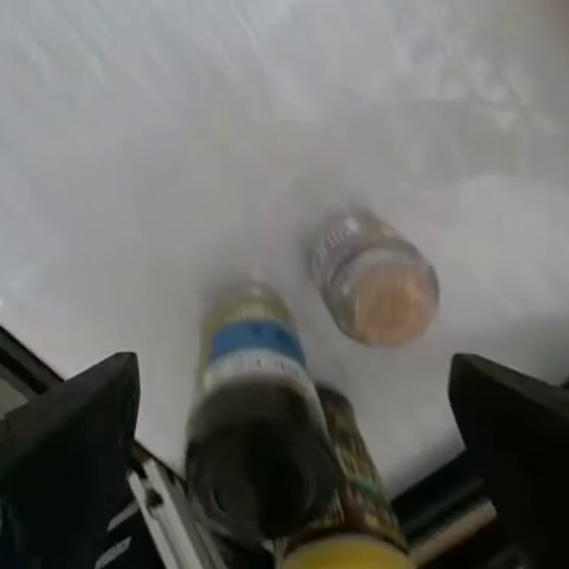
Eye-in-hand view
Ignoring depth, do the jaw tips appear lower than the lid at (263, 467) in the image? no
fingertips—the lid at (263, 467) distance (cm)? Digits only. 4
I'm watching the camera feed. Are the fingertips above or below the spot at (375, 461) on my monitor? above
